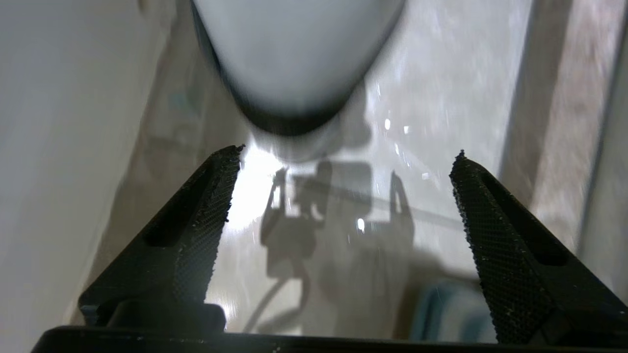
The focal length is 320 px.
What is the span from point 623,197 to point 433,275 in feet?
0.44

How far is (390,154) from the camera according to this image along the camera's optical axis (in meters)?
0.25

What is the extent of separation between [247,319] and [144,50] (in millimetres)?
214

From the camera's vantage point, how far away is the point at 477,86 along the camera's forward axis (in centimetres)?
25.5

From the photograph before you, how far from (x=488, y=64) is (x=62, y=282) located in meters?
0.36

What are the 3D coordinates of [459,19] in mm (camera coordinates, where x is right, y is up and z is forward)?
(119, 131, 255)

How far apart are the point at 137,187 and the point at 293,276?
13.4cm

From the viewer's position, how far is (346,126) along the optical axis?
253 mm

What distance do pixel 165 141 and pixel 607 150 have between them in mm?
307

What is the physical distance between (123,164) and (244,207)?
9.4 cm

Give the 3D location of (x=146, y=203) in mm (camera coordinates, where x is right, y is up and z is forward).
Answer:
(-125, -18, 231)

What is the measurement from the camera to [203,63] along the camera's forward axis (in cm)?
23.7

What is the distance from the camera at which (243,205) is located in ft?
0.77

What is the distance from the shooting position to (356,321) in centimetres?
24.1

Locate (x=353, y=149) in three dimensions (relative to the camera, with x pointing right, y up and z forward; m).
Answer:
(0.030, 0.023, 0.245)

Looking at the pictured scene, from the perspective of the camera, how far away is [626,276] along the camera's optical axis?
203mm

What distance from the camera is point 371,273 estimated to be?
0.24m

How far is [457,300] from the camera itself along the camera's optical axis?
20.7 centimetres
